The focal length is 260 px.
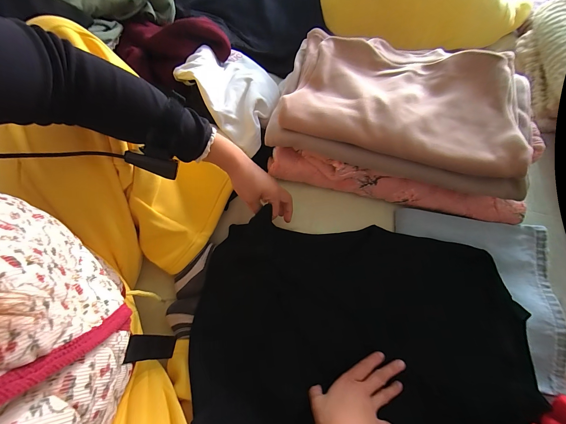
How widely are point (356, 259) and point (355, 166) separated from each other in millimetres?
178

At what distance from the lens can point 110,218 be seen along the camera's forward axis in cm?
39.5

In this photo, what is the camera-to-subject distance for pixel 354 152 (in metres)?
0.44

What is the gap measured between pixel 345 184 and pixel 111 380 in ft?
1.47

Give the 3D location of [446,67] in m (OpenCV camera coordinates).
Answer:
(0.299, -0.264, 0.469)

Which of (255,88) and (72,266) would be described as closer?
(72,266)

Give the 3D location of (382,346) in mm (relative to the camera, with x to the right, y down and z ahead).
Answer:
(171, 231, 440)

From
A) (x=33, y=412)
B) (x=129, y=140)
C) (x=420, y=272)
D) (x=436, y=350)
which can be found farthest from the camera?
(x=420, y=272)

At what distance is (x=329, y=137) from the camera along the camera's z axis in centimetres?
42.9

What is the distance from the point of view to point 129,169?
1.280 ft

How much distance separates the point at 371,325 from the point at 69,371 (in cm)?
42.8

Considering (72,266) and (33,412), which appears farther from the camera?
(72,266)

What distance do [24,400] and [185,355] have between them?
0.30 metres

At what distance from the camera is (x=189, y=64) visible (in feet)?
1.71

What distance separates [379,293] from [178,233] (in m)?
0.39

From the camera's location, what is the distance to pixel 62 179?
0.35 metres

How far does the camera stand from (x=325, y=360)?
1.429 ft

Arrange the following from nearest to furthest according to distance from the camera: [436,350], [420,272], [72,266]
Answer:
[72,266]
[436,350]
[420,272]

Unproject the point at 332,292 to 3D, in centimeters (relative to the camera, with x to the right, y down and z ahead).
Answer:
(9.4, 15.3, 48.9)

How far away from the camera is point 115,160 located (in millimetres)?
376

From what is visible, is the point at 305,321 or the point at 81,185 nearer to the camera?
the point at 81,185

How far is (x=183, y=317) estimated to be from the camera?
45.3cm

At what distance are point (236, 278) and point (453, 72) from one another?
55.0 centimetres
